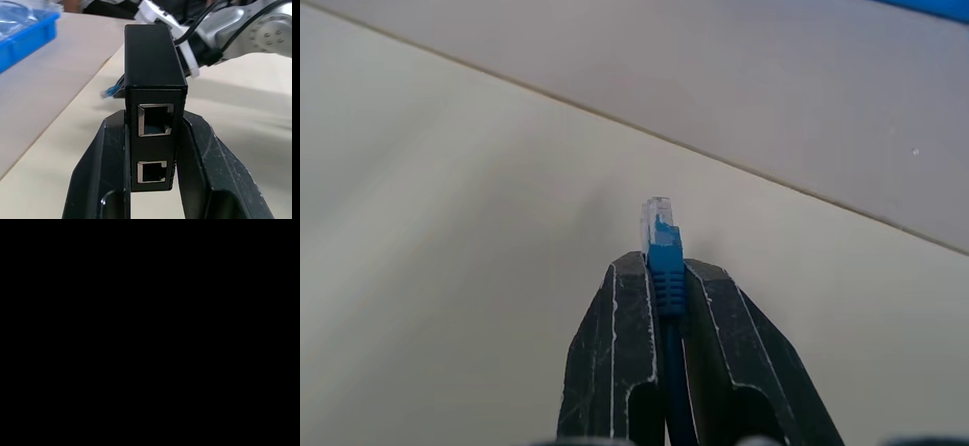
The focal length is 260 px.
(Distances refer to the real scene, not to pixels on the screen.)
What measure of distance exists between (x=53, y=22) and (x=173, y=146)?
1.929 feet

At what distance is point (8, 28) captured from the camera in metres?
0.50

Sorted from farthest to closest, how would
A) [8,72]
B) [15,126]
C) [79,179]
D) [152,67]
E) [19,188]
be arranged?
[8,72]
[15,126]
[19,188]
[152,67]
[79,179]

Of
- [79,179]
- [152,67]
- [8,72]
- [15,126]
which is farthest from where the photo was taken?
[8,72]

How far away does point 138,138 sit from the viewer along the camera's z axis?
8.5 cm

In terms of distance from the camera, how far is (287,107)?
0.41 metres

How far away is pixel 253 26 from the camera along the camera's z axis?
0.31 metres

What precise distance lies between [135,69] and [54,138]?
0.29 metres

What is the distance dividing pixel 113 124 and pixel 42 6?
615 millimetres

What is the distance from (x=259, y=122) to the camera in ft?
1.25

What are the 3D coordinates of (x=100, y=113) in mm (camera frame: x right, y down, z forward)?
(-69, 7, 385)

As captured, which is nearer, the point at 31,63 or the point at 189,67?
the point at 189,67

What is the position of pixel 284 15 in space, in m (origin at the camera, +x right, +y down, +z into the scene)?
(0.154, -0.105, 0.289)

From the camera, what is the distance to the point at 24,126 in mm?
355

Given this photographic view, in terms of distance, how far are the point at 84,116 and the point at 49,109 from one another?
0.06 metres

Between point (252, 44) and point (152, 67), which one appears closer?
point (152, 67)

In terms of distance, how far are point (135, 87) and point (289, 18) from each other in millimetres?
285

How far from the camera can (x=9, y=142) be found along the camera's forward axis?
32.8cm

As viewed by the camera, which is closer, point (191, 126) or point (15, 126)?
point (191, 126)

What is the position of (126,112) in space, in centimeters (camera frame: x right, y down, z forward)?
(-0.6, 0.1, 8.2)

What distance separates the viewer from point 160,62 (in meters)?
0.09

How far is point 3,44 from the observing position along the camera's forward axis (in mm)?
437
